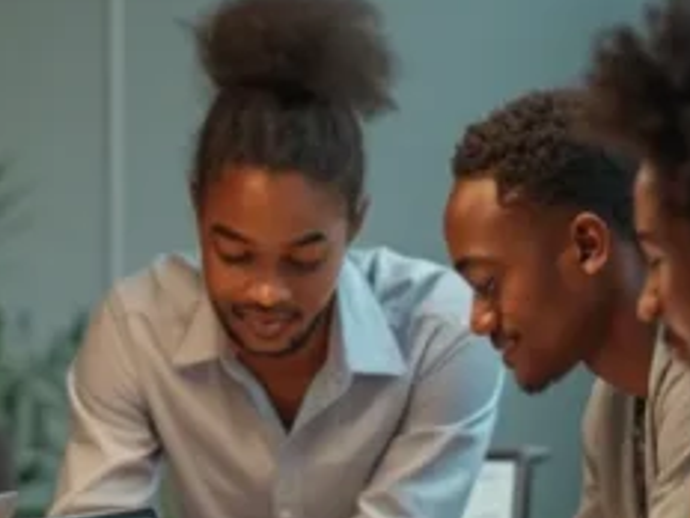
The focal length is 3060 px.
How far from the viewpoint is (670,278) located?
227 centimetres

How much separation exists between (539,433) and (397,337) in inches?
147

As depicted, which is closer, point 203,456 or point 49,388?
point 203,456

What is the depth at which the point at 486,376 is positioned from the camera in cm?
355

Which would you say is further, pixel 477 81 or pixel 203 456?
pixel 477 81

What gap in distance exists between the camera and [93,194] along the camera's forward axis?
724 cm

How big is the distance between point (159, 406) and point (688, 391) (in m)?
0.99

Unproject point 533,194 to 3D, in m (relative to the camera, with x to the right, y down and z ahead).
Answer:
(0.18, -0.06, 3.00)

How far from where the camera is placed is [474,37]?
7283mm

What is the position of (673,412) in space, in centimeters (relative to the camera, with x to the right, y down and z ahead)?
(30, 14, 279)

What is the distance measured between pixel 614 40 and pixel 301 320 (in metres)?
1.20

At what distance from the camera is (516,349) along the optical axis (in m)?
2.99

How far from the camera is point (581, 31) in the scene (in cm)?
735

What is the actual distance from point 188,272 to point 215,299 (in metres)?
0.16

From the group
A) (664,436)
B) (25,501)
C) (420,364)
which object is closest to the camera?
(664,436)

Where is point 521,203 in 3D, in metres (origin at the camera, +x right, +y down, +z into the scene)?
(0.17, -0.05, 3.01)

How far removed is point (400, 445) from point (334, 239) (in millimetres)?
245

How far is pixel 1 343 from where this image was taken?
7.13 m

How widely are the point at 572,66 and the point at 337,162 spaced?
3.81 meters

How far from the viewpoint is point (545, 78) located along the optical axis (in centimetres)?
730

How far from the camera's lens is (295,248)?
347cm

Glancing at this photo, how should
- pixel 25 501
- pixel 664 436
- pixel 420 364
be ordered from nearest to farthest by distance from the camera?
pixel 664 436 < pixel 420 364 < pixel 25 501
